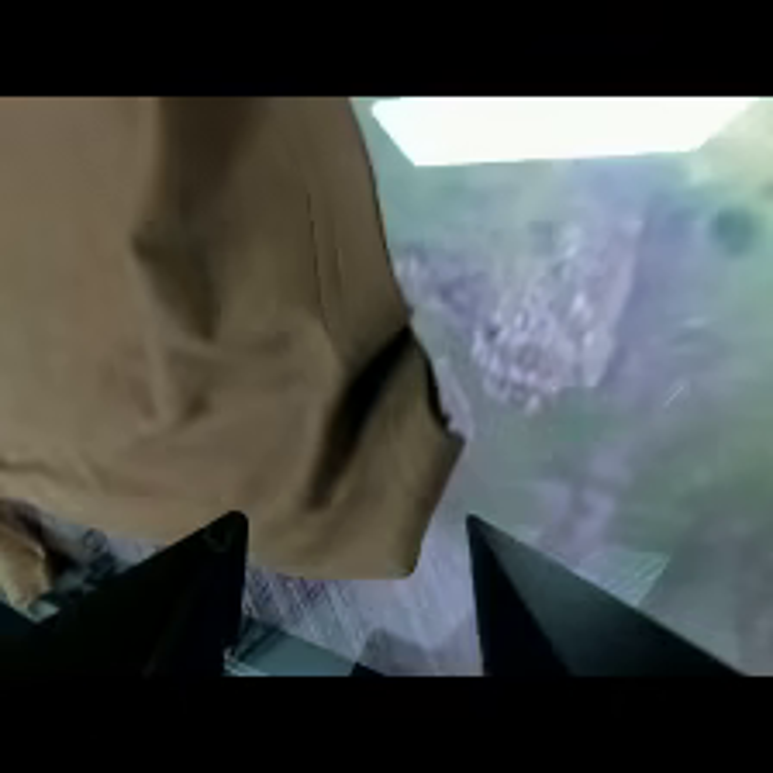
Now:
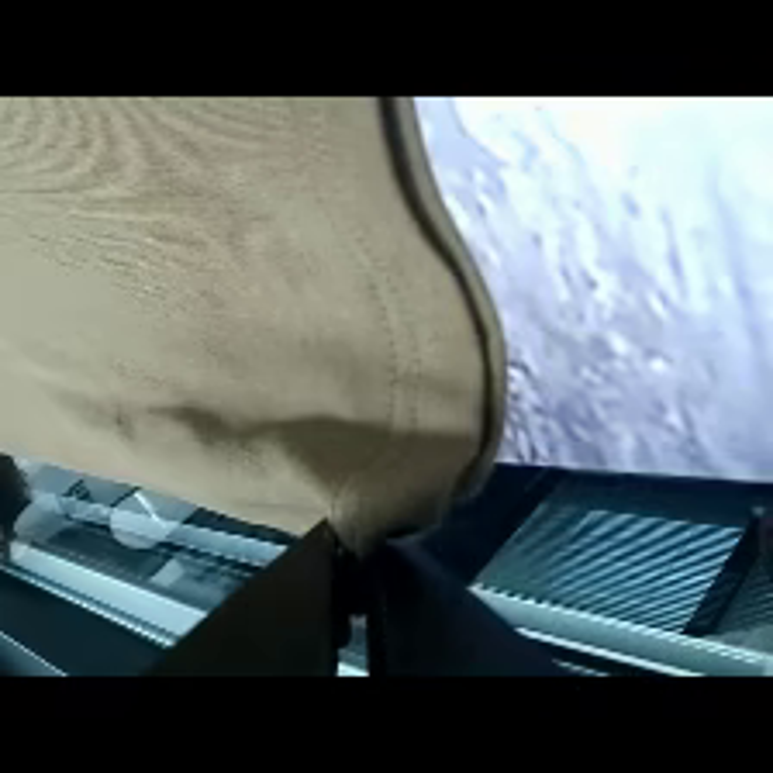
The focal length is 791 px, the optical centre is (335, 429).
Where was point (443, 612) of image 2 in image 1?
on the gripper
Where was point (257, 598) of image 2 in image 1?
on the gripper
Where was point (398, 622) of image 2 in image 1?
on the gripper
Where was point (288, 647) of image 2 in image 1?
on the gripper
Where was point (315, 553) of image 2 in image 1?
on the gripper
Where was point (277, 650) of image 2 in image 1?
on the gripper
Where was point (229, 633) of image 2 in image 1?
on the gripper
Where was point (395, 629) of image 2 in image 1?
on the gripper
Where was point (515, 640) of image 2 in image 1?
on the gripper
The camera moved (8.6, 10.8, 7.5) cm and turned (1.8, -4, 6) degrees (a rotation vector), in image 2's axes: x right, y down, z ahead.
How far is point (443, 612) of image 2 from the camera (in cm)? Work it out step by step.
Match in image 1: it moves with the camera, so can't triangulate
Depth by eye ≈ 13.9 cm
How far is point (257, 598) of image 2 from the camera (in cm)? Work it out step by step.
Match in image 1: it moves with the camera, so can't triangulate
Depth by eye ≈ 14.4 cm
